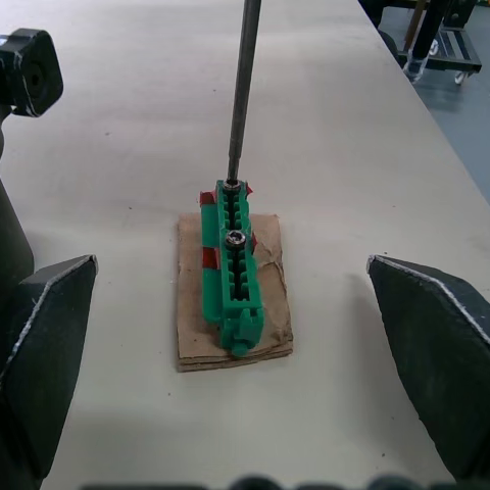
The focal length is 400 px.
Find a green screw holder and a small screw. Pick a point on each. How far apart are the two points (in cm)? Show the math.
Green screw holder: pixel (233, 305), depth ~ 8.4 cm
Small screw: pixel (235, 239), depth ~ 9.2 cm
Difference in the image plane ~ 1.4 cm
Depth difference = 9.2 - 8.4 = 0.8 cm
Straight-line distance = sqrt(difference in the image plane**2 + depth difference**2) = sqrt(1.4**2 + 0.8**2) = 1.6 cm
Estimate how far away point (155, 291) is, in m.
0.10
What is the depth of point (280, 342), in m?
0.09
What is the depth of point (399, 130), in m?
0.16
